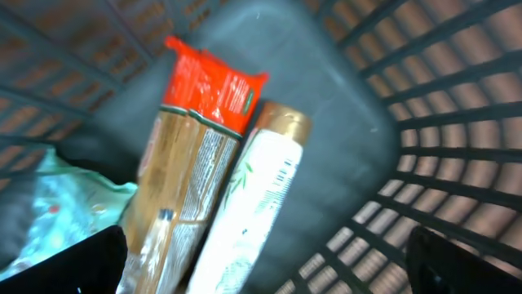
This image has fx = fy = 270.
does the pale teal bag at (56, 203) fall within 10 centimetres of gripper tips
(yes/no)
no
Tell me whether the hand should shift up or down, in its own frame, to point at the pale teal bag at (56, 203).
Go down.
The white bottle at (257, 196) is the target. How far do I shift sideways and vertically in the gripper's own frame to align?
It's 0.3 centimetres to the left and 5.6 centimetres down in the gripper's frame.
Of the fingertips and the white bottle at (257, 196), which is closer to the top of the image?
The white bottle at (257, 196) is closer to the top edge than the fingertips.
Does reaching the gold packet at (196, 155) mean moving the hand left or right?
Confirmed: left.
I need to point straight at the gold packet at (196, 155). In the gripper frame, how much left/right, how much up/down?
The sideways and vertical offset from the gripper's axis to the gold packet at (196, 155) is 5.1 centimetres to the left and 2.5 centimetres down.
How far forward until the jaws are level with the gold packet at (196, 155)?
11.4 centimetres in the pointing direction.
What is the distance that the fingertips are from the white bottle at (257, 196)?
Estimated at 11.7 centimetres.
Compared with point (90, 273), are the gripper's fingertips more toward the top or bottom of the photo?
The gripper's fingertips are nearer the top of the photo than point (90, 273).
